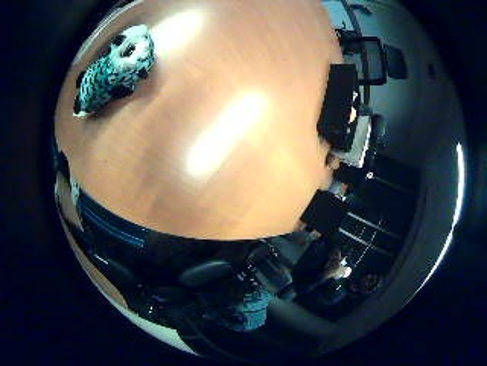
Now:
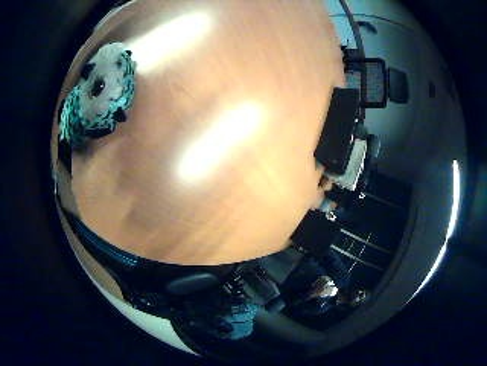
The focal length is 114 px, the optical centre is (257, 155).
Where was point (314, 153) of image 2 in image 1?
[317, 126]
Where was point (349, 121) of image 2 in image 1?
[348, 94]
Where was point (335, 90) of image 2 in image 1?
[332, 66]
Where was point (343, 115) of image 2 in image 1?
[342, 88]
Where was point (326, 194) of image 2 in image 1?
[334, 174]
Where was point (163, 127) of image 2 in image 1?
[180, 93]
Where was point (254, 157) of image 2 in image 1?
[259, 123]
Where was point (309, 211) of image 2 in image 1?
[318, 191]
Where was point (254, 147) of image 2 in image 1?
[258, 113]
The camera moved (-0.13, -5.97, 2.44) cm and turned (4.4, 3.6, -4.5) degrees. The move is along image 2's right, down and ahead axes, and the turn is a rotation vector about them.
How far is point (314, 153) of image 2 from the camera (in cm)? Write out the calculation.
Same point in image 1: (317, 126)
Lens distortion: too large to triangulate
Depth ≈ 47.7 cm
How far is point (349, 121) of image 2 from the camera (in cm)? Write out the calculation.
Same point in image 1: (348, 94)
Lens distortion: too large to triangulate
Depth ≈ 39.2 cm
